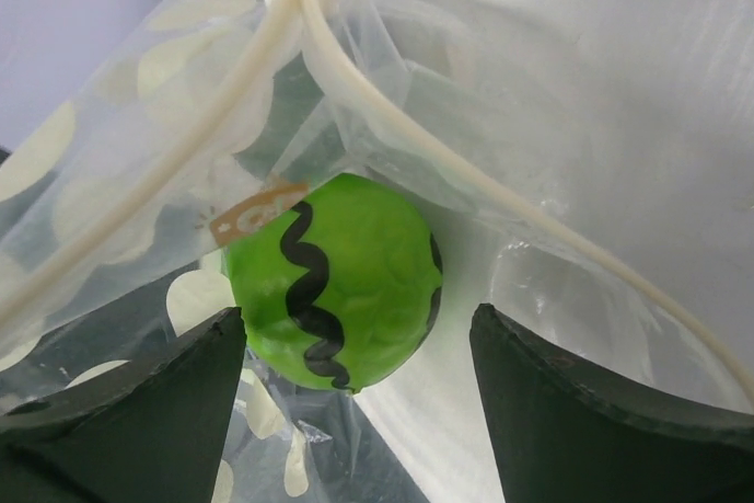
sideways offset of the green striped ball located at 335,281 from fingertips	Left: 0.5 cm
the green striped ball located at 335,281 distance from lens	13.9 cm
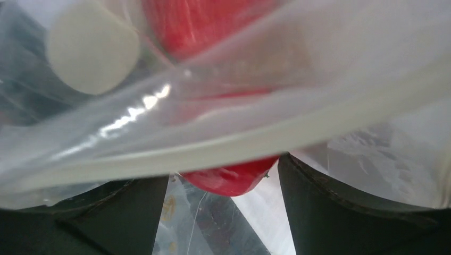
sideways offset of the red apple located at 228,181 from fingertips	Right: 0.3 cm
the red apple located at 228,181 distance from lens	12.6 cm
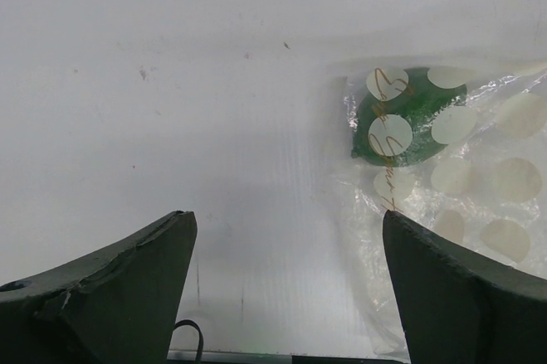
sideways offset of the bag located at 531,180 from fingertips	Right: 18.4 cm
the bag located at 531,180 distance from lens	26.5 cm
